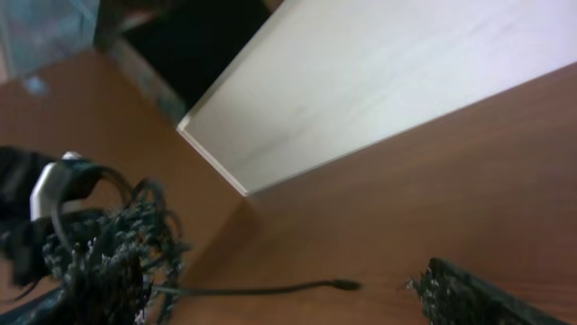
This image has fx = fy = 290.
Relative to the camera, point [516, 152] sits at a depth of 39 cm.
In camera coordinates, point [344, 119] has a depth of 73 cm.
Point [147, 125] is at a depth of 104 cm.
Checking point [309, 104] against point [403, 211], the farther from the camera turns out to be point [309, 104].
The distance from the camera to point [369, 258] is 43 cm.
The camera's distance to point [99, 37] comes out to 102 cm.
